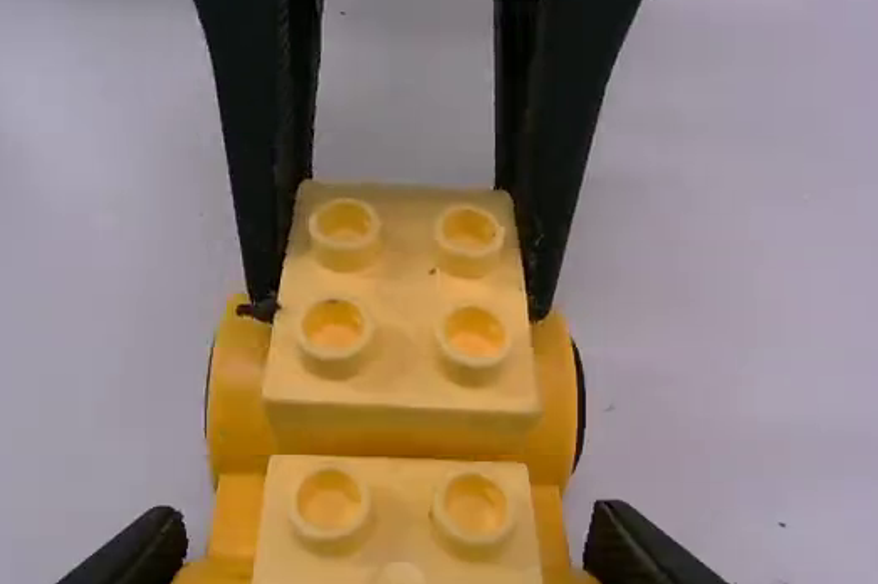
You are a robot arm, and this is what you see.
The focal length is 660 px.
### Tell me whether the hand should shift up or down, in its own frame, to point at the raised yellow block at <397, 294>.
up

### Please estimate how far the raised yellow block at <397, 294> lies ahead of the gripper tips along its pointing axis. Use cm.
0.6 cm

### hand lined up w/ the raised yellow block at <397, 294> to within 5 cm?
yes

